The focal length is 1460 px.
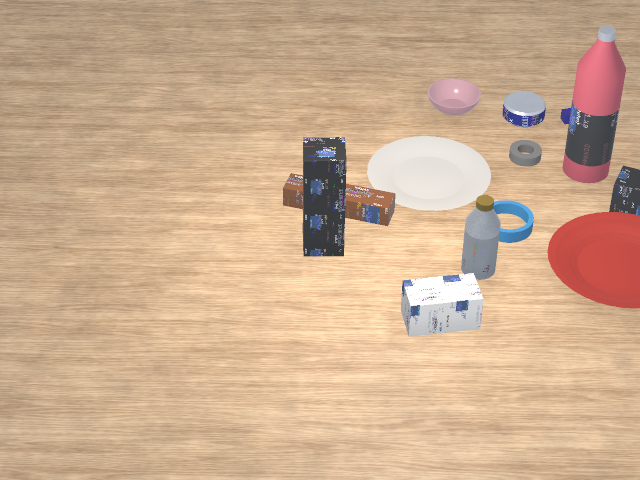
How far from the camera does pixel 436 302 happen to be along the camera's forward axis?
2.408m

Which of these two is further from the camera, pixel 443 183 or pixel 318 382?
pixel 443 183

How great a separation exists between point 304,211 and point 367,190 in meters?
0.191

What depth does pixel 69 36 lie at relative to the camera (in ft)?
10.366

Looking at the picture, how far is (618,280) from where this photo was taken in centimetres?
255.5

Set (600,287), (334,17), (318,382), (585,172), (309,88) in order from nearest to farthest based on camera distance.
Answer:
(318,382) < (600,287) < (585,172) < (309,88) < (334,17)

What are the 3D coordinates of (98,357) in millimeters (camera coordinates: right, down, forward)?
(-364, 193, 2400)

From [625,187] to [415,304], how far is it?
1.667ft

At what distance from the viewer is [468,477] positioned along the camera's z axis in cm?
220.9

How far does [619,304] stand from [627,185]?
0.274 metres

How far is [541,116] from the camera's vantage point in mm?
2910

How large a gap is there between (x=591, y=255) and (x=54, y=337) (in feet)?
3.122

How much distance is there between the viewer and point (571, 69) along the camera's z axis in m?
3.079

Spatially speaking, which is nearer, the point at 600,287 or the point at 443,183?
the point at 600,287

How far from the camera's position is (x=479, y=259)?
2.529 m

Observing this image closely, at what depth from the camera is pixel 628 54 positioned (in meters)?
3.127

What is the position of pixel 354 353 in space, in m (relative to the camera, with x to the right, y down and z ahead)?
(0.057, 0.187, 2.413)
